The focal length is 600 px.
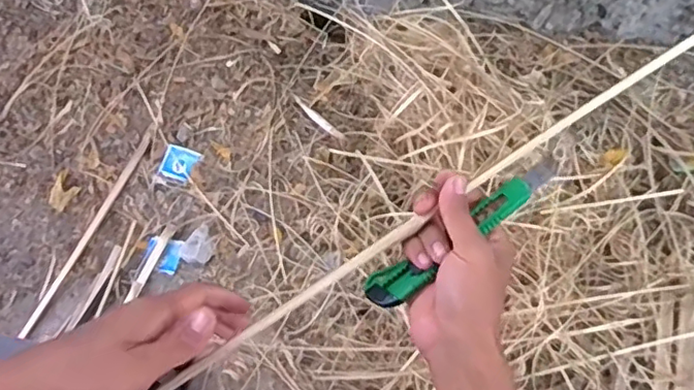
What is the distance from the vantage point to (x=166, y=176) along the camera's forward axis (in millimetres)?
1076

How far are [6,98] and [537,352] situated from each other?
1050 mm

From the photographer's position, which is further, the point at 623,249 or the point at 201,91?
the point at 201,91

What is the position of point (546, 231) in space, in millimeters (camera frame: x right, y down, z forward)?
(295, 54, 881)

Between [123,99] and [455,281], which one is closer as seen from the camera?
[455,281]

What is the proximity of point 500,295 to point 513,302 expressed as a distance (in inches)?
20.11

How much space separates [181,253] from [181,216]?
7.6 cm

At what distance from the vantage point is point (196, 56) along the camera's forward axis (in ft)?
3.81

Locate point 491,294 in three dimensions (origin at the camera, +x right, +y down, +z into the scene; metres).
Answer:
(0.097, 0.067, 0.401)

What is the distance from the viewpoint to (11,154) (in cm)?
109.9

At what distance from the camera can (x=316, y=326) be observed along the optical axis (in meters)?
0.96

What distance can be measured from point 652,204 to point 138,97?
916 millimetres

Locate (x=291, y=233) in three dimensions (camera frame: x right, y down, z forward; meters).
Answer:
(-0.094, 0.066, 1.011)

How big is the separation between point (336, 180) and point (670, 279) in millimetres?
551

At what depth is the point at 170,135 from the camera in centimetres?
109.2

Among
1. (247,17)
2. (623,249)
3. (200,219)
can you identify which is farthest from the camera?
(247,17)

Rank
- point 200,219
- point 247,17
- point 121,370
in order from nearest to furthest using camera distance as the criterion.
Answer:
1. point 121,370
2. point 200,219
3. point 247,17

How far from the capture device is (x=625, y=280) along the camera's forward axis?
0.93 metres

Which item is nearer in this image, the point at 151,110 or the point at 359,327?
the point at 359,327

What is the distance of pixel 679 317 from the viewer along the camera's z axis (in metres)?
0.91

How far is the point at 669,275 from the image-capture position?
3.029 ft

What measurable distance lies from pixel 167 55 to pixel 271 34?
0.20 metres

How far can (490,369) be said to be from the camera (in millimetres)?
397
